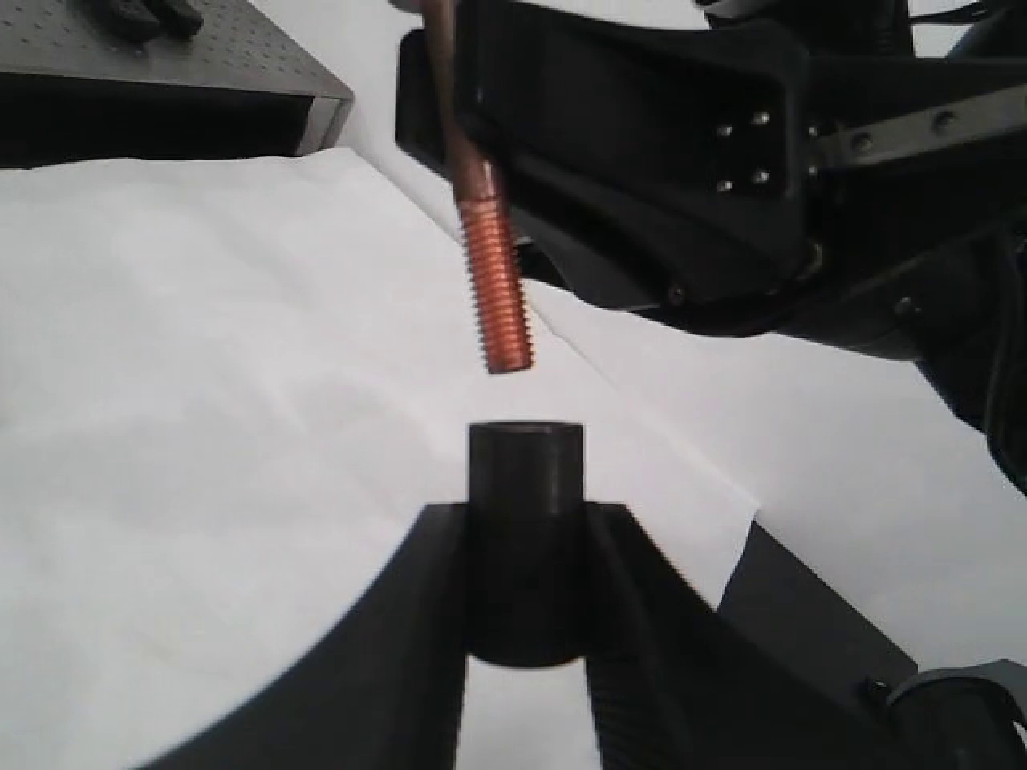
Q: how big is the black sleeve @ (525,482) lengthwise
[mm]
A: 32 millimetres
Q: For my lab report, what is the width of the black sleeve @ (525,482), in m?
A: 0.015 metres
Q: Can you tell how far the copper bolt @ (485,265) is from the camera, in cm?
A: 12.1 centimetres
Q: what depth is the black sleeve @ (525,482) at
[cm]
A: 10.6 centimetres
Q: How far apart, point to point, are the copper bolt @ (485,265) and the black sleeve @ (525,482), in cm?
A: 3.5 centimetres
